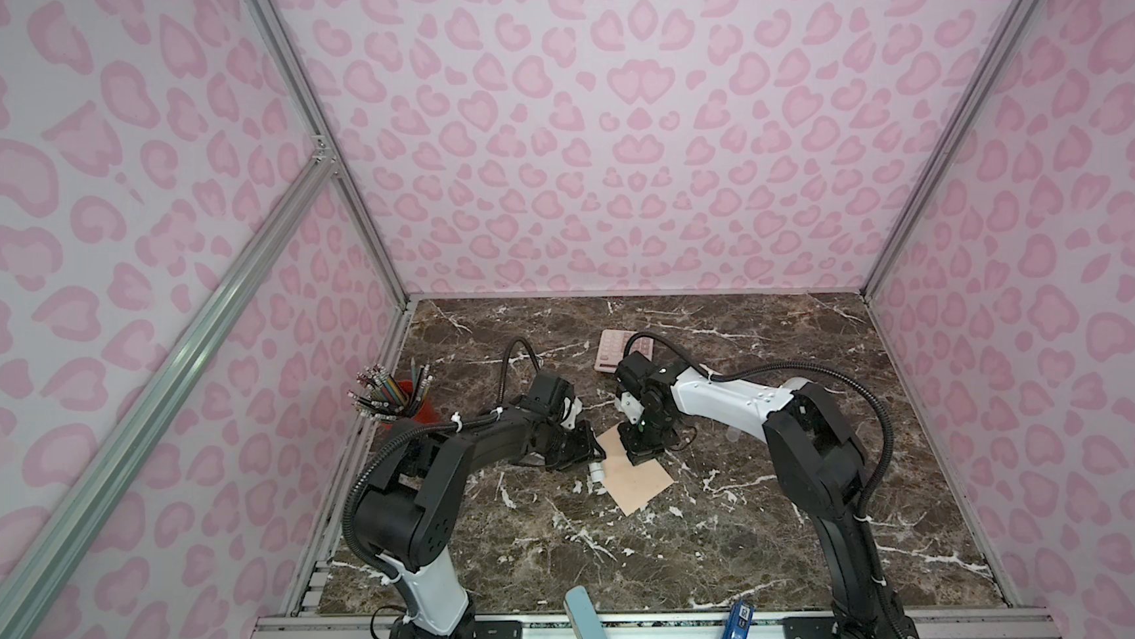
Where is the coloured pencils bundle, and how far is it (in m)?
(376, 394), 0.857 m
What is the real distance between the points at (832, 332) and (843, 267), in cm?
18.5
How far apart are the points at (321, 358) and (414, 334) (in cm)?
22.5
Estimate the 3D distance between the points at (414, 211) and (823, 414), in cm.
92.7
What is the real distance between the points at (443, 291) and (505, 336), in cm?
24.3
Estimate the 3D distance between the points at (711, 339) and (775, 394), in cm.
54.2
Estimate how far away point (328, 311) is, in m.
0.99
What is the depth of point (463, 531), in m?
0.87
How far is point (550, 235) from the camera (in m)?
1.14
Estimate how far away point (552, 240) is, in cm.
115.4
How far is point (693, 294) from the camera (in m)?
1.24
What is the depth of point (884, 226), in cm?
112.7
